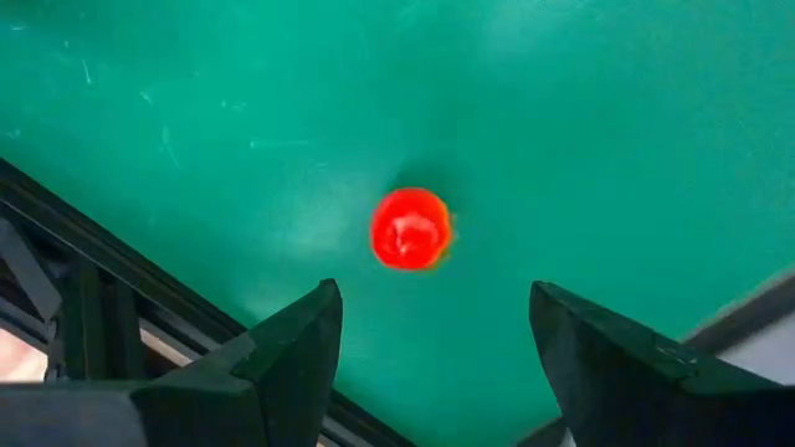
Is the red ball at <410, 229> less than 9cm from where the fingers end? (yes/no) Yes
